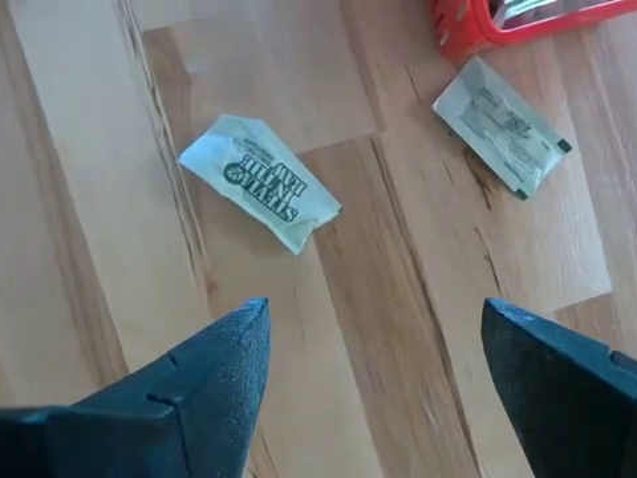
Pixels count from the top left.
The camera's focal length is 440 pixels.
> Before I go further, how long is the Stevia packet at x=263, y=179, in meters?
0.06 m
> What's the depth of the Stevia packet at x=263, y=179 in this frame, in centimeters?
17 cm
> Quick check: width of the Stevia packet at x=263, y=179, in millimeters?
31 mm
